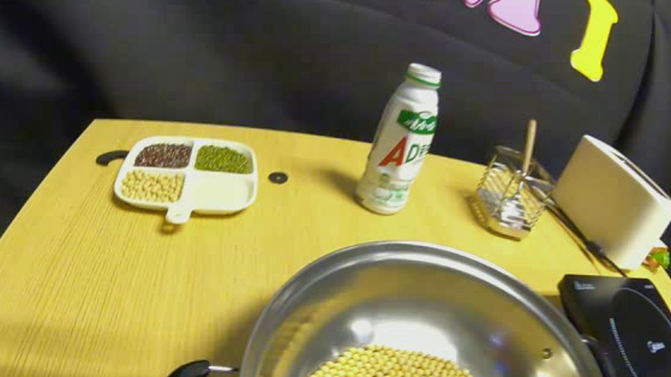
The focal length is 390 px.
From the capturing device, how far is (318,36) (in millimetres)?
607

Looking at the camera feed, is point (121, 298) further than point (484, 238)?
No

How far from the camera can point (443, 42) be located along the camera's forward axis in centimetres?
66.7

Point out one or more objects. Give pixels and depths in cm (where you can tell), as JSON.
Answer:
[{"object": "steel pot", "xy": [417, 293], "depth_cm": 29.4}, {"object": "black induction cooktop", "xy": [639, 365]}]

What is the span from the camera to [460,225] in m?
0.503

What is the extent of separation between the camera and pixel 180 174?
39.8cm

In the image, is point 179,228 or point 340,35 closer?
point 179,228

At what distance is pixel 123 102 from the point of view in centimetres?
53.6

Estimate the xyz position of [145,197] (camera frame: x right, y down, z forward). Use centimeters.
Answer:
(-18.7, 0.6, 35.0)

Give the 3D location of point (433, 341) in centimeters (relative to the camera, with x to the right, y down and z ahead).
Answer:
(9.0, 13.7, 29.3)

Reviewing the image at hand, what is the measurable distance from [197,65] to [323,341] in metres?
0.511

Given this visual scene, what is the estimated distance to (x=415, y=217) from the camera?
19.12 inches

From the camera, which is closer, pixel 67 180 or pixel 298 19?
pixel 67 180

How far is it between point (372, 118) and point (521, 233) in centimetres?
35.9

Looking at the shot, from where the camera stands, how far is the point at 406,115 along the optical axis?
409 millimetres

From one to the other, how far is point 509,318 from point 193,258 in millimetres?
284

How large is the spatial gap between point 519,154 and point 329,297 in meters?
0.449

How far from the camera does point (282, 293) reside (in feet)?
0.694
